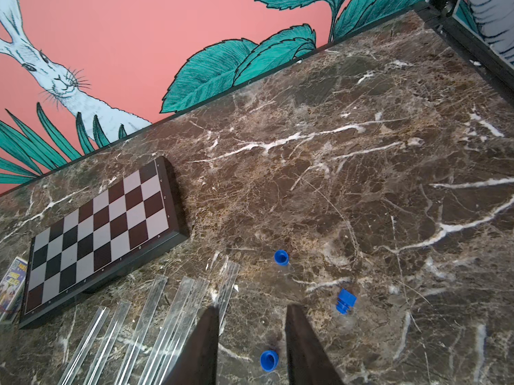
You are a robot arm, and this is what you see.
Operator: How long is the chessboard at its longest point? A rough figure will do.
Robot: 28 cm.
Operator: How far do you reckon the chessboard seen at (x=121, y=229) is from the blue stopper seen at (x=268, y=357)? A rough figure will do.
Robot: 26 cm.
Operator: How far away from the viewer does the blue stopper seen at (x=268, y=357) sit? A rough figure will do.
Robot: 23 cm.
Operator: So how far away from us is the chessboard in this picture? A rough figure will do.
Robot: 35 cm.
